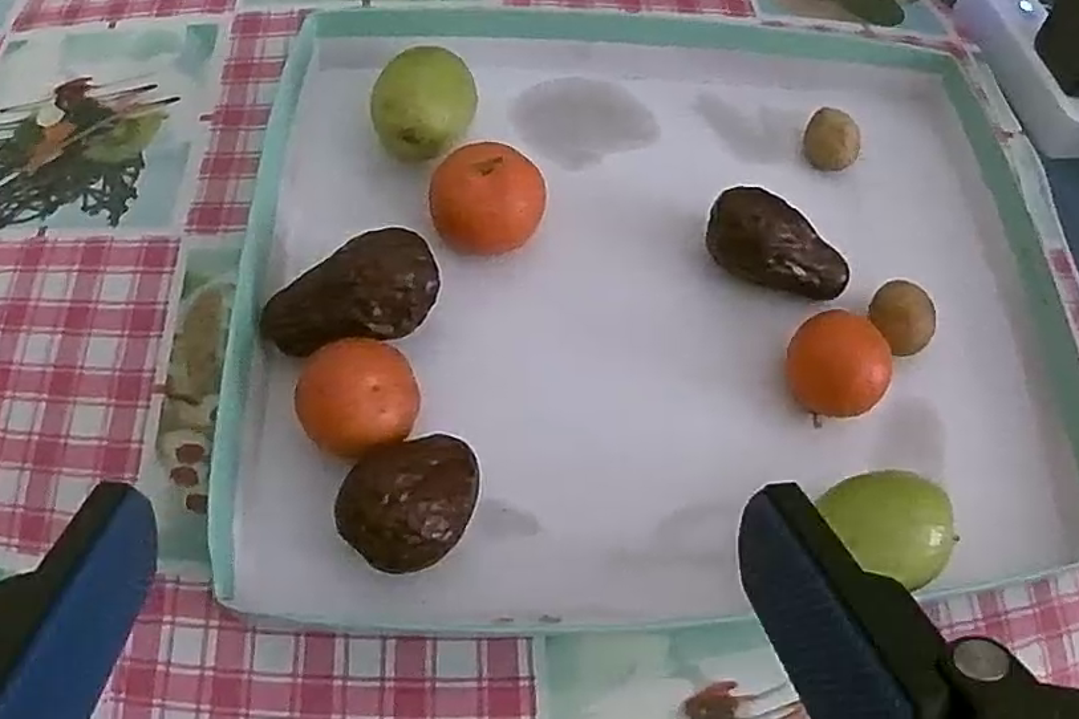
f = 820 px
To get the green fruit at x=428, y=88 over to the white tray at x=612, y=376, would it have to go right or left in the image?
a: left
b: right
b
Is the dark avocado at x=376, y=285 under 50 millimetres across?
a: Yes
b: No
a
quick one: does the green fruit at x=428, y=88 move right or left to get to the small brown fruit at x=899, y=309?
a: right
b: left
a
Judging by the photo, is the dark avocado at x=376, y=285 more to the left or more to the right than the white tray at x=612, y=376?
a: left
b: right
a
